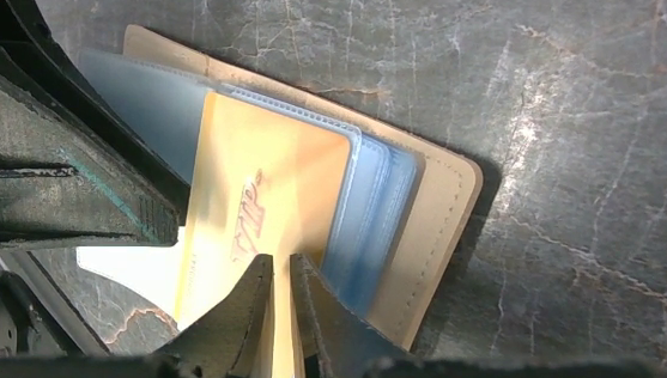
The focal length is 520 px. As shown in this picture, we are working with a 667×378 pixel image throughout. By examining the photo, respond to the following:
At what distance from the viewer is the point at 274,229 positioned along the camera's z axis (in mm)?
151

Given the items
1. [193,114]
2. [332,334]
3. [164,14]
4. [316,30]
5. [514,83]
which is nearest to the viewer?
[332,334]

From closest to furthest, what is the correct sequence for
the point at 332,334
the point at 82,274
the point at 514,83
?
the point at 332,334, the point at 514,83, the point at 82,274

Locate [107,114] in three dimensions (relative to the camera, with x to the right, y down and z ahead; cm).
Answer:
(-7.4, -2.4, 16.3)

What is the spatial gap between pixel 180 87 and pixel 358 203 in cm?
8.2

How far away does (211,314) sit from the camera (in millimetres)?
95

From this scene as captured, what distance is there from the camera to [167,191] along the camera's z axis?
0.166 meters

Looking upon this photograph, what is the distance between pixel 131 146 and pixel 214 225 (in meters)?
0.038

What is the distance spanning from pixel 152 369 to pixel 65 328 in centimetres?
31.1

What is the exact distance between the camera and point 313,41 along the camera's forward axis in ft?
0.498

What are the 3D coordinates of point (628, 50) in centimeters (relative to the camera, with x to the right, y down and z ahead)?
(5.6, -2.6, 10.5)

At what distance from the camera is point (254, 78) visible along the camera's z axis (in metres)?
0.166

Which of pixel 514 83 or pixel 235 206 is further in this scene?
pixel 235 206

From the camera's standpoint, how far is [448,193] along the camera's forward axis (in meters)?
0.127

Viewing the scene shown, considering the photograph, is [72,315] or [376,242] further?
[72,315]

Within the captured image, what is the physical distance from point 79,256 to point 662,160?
23.9 cm

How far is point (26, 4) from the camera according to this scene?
6.53 inches

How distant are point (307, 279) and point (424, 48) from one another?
0.063 meters

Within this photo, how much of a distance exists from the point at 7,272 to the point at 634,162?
0.372m

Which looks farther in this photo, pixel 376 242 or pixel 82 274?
pixel 82 274

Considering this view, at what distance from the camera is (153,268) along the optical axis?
0.200m

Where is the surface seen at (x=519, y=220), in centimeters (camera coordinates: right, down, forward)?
(4.2, 0.7, 12.1)

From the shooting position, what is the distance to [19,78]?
0.455ft
